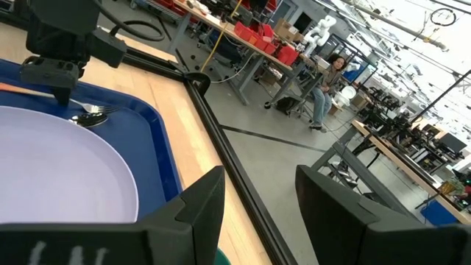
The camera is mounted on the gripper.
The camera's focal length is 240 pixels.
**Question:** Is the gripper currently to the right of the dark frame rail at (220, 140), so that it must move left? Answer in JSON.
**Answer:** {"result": true}

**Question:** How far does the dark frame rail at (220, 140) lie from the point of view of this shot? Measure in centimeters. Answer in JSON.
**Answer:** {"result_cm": 54.8}

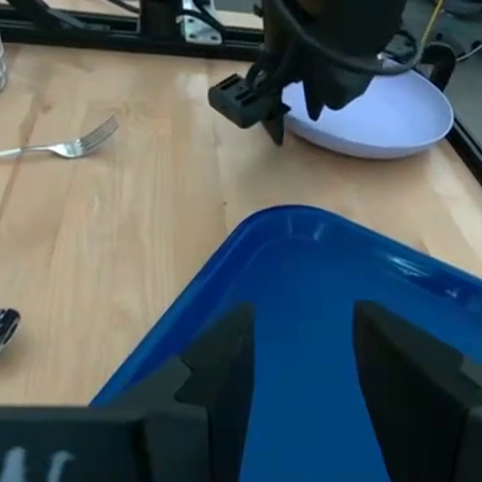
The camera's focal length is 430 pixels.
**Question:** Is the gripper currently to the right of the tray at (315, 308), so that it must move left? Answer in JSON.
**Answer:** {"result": false}

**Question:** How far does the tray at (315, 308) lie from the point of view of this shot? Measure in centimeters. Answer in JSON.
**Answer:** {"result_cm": 33.4}

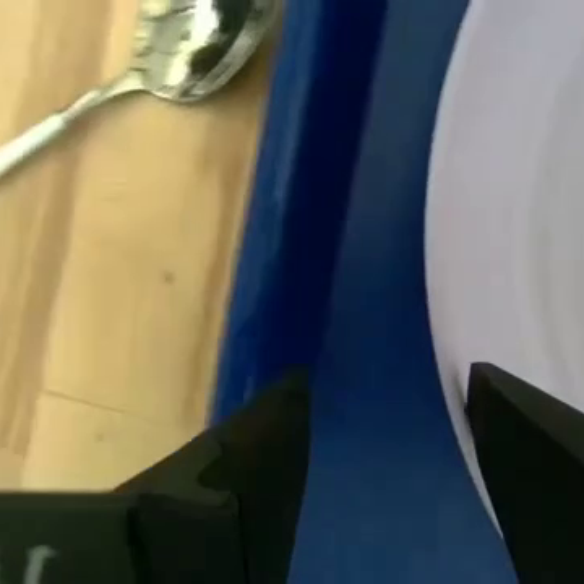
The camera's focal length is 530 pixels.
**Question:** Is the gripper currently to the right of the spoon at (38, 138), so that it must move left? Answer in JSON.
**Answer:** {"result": true}

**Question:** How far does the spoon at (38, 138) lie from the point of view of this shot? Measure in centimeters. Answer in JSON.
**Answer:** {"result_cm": 15.3}

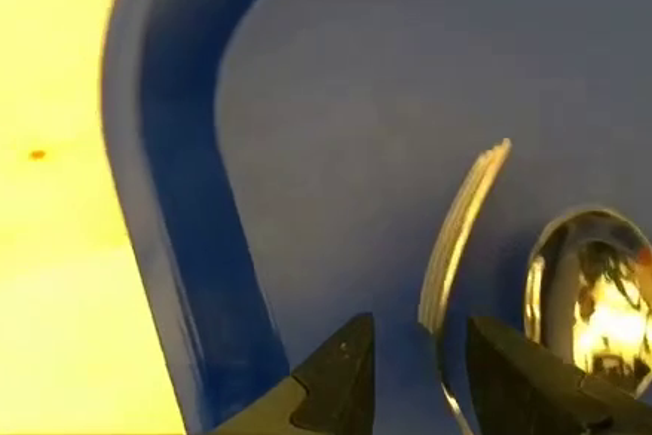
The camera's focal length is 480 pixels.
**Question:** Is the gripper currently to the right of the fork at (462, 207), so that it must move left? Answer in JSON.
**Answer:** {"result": false}

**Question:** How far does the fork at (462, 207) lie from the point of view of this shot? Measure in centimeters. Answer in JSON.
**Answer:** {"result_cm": 13.0}

